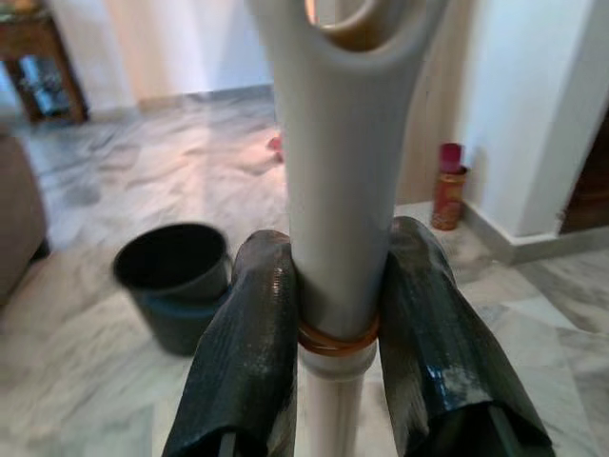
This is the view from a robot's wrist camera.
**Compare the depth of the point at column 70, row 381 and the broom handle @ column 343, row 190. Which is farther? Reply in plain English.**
As for the point at column 70, row 381 and the broom handle @ column 343, row 190, the farther away is the point at column 70, row 381.

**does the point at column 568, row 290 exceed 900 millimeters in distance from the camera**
yes

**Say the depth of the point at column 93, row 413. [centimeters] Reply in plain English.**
In camera coordinates, the point at column 93, row 413 has a depth of 94 centimeters.

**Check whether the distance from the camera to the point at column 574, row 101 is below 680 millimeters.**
no

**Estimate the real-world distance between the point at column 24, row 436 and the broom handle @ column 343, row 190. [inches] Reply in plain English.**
Between the point at column 24, row 436 and the broom handle @ column 343, row 190, the distance is 47 inches.

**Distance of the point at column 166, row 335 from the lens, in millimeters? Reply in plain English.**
The depth of the point at column 166, row 335 is 989 millimeters.

